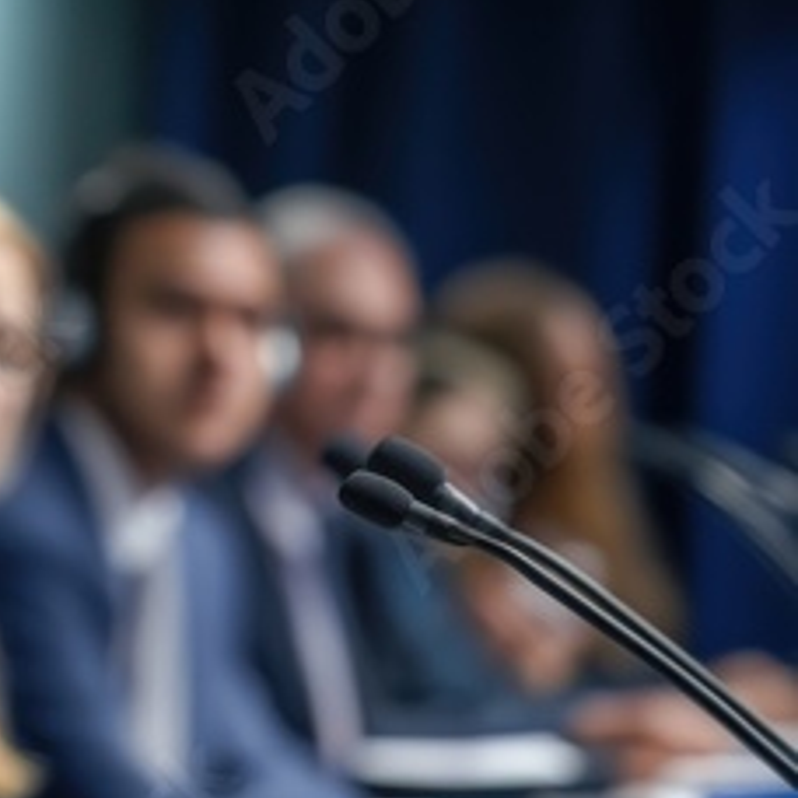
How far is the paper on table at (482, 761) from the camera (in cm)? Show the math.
Edge pixels: (346, 764), (587, 759)
Actual size across the line of sight: about 33.3 cm
Apparent size = sqrt((587 - 346)^2 + (764 - 759)^2) = 241 px
Focal length: about 5630 px
Distance = focal length * actual size / apparent size = 5630 * 33.3 / 241 = 777.9 cm
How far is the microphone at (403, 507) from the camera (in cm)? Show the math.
Edge pixels: (347, 478), (470, 545)
Actual size across the line of sight: about 8.2 cm
Apparent size = sqrt((470 - 347)^2 + (545 - 478)^2) = 140 px
Distance = focal length * actual size / apparent size = 5630 * 8.2 / 140 = 329.8 cm
